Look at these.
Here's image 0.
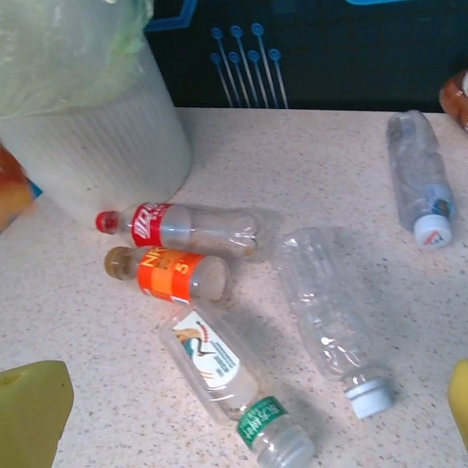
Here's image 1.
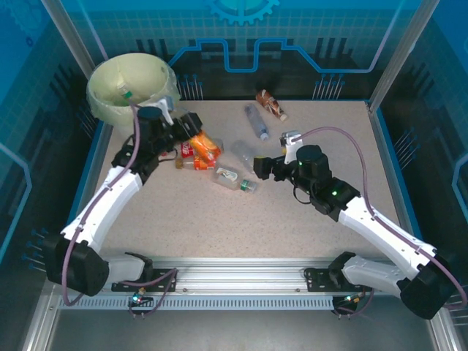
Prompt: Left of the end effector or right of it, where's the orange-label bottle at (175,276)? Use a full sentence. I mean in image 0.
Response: To center on the orange-label bottle at (175,276), the arm must translate left.

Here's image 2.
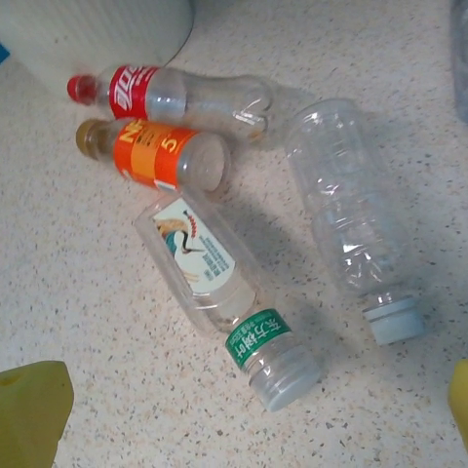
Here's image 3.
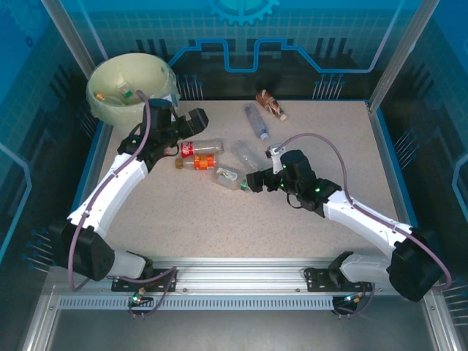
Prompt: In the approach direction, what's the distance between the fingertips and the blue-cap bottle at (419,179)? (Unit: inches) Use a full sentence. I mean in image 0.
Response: Ignoring sideways offset, the blue-cap bottle at (419,179) is ahead of the fingertips along the approach axis by 12.0 inches.

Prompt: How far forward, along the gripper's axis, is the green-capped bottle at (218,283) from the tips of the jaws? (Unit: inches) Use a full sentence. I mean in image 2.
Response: The approach depth from the fingertips to the green-capped bottle at (218,283) is about 5.1 inches.

